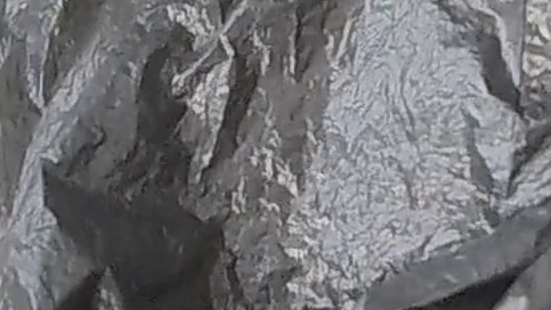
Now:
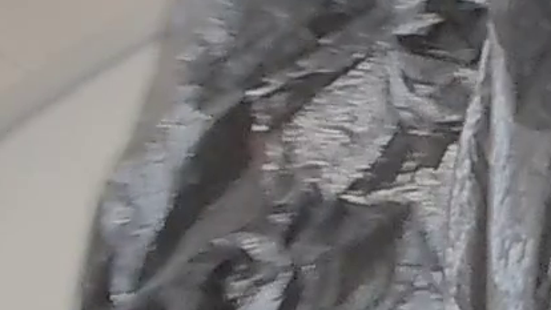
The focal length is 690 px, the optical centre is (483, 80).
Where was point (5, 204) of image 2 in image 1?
hidden
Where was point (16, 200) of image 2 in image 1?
hidden
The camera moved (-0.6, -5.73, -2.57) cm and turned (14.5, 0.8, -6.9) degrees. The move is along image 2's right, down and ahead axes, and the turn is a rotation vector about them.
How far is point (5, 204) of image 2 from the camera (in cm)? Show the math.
In image 1: hidden, so can't triangulate
Estimated depth: about 82.0 cm
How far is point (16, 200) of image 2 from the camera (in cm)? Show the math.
In image 1: hidden, so can't triangulate
Estimated depth: about 81.8 cm
